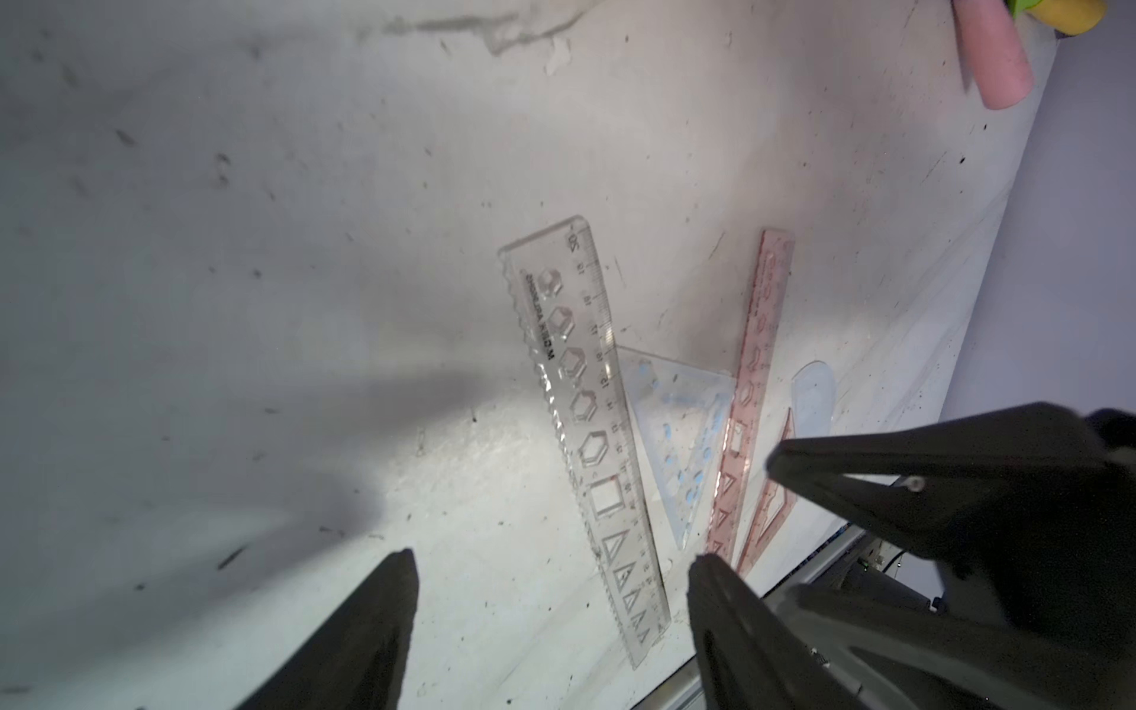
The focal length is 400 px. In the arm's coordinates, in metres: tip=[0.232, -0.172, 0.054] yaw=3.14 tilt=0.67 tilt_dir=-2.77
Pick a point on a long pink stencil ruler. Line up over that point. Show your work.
Long pink stencil ruler: at (771, 274)
Spot straight below the gripper: (486, 496)
Offset right in the picture ~ 0.152 m
Offset up in the picture ~ 0.058 m
Picture right, in the arm's axes = (cos(yaw), sin(yaw)) = (cos(3.14), sin(3.14)) = (-1.000, 0.002)
Picture up, in the arm's axes = (-sin(yaw), cos(yaw)) = (-0.002, -1.000)
Move = offset right * picture right + offset up * picture up = 0.152 * (-1.000, 0.002) + 0.058 * (-0.002, -1.000) = (-0.152, -0.058) m
New position = tip + move = (0.232, -0.172) + (-0.152, -0.058) = (0.080, -0.230) m
Distance to move = sqrt((-0.152)**2 + (-0.058)**2) = 0.163 m
Lined up before the move (within 0.02 m)? 0.163 >= 0.02, so no
